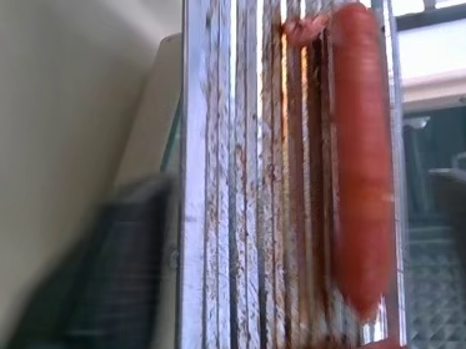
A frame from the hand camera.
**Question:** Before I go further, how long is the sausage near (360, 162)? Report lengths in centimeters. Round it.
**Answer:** 11

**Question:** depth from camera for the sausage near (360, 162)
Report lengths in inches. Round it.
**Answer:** 6

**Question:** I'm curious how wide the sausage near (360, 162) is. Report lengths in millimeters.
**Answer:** 19

